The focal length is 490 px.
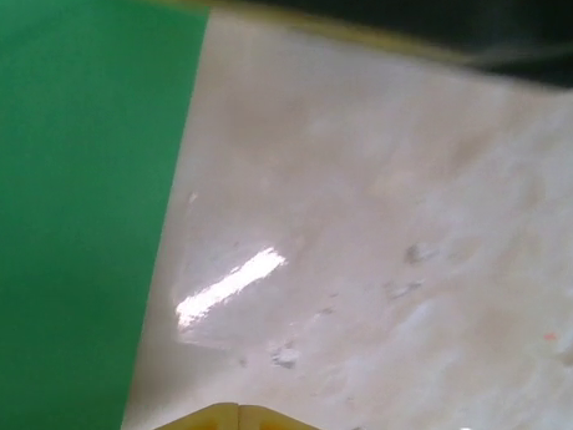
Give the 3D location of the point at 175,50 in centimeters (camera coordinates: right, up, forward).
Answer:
(-2.2, 3.2, 9.5)

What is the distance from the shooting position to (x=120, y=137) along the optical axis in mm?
92

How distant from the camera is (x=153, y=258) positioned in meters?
0.099

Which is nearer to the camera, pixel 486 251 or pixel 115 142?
pixel 115 142

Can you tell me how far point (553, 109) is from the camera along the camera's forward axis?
156 millimetres

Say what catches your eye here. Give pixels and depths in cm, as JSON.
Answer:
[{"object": "green paper", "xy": [9, 233], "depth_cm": 8.4}]

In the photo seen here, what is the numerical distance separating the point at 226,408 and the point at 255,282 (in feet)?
0.109

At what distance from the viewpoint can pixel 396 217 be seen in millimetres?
131

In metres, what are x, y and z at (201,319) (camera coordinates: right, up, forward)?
(-0.019, -0.023, 0.106)

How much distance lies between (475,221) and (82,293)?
0.358ft

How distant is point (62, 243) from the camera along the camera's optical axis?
0.089 meters

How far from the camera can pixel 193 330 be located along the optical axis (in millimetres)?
106

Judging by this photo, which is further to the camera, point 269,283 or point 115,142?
point 269,283

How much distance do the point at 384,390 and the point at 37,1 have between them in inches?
4.91

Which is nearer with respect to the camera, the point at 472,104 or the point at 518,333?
the point at 472,104

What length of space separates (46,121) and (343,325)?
3.33 inches

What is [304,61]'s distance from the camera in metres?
0.110

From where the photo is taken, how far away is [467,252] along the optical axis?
5.79 inches
